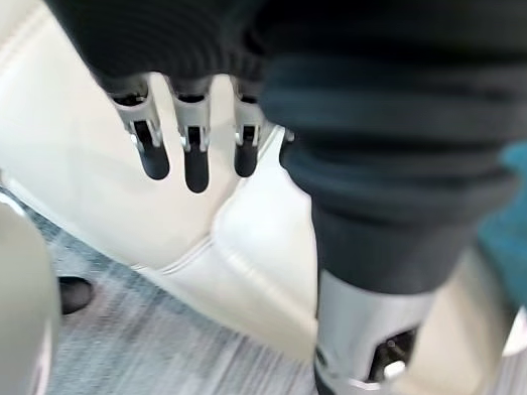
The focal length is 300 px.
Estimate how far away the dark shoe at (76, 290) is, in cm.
56.2
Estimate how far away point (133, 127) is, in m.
0.139
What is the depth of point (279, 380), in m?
0.764
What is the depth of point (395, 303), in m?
0.066
